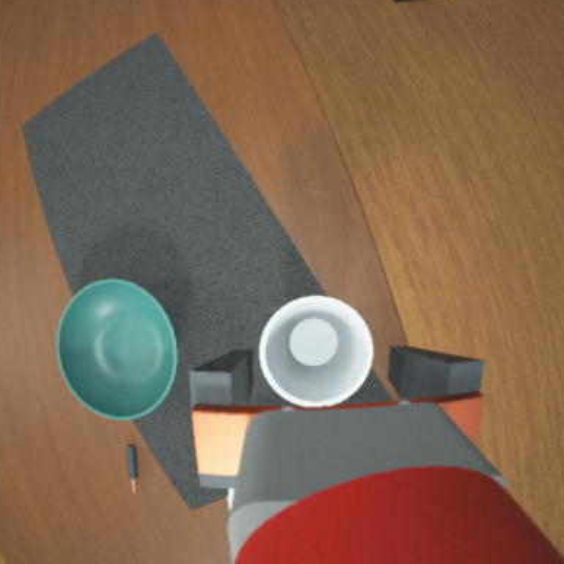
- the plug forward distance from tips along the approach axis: 4.4 inches.
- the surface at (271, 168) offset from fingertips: 1.1 inches left; 4.8 inches up; 7.1 inches forward.
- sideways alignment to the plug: 6.3 inches left.
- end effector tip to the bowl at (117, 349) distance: 9.1 inches.
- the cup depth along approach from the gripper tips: 5.3 inches.
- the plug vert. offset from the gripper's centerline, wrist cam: 6.1 inches down.
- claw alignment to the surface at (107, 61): 9.5 inches left; 11.0 inches up.
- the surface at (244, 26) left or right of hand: Left.
